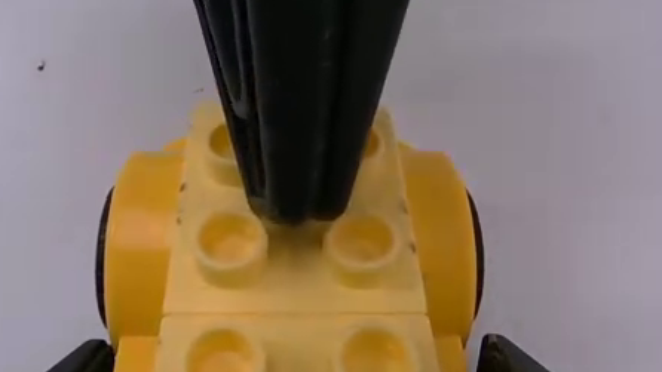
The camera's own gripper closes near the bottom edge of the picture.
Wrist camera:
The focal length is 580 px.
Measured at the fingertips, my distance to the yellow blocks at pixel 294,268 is 32 mm.
